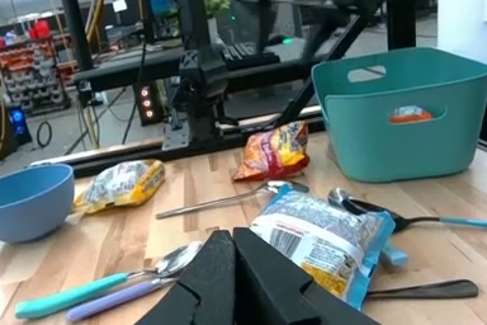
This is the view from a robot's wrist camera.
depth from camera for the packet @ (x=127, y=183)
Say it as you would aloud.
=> twenty-three inches
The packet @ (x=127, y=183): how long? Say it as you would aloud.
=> five inches
